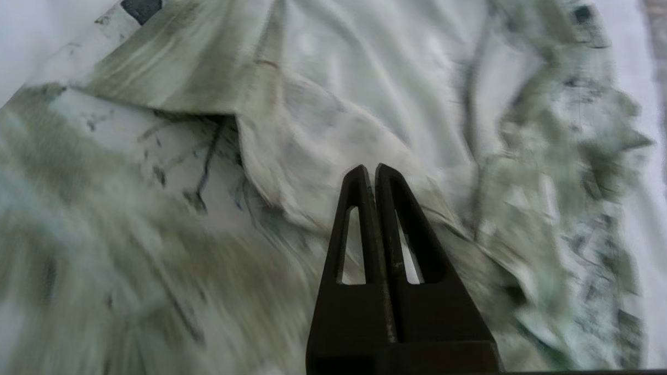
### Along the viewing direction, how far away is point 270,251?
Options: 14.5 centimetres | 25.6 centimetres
14.5 centimetres

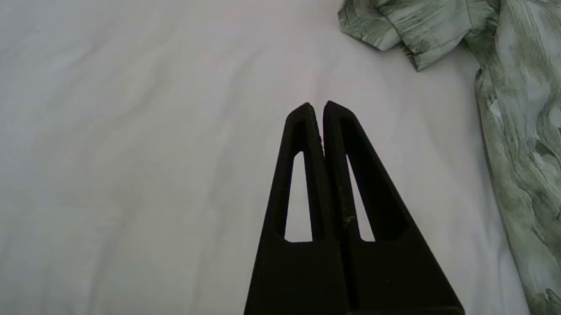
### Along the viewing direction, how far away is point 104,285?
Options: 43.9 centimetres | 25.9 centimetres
25.9 centimetres

